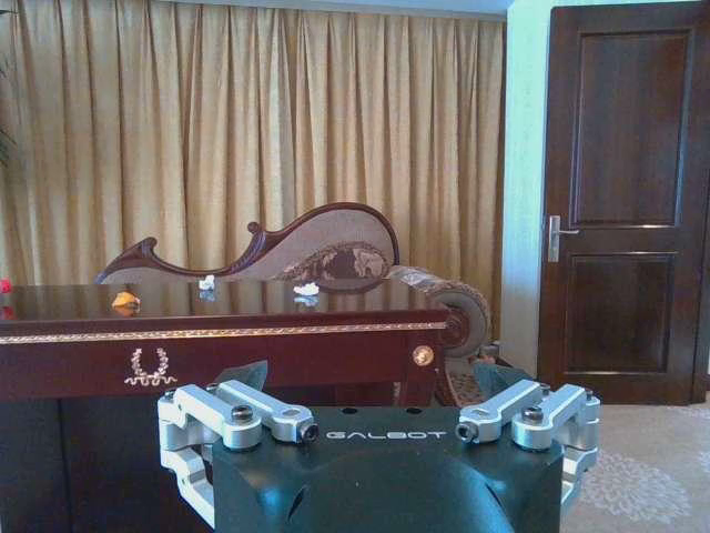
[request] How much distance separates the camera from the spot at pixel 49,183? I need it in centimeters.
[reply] 269 centimeters
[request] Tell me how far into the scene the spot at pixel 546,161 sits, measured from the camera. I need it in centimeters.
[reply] 219 centimeters
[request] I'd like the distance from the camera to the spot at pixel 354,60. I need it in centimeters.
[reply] 291 centimeters
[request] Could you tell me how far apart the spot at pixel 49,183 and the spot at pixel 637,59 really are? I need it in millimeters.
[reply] 3375 millimeters
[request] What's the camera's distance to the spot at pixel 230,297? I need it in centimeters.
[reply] 100 centimeters
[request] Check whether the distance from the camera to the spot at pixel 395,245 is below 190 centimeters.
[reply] no
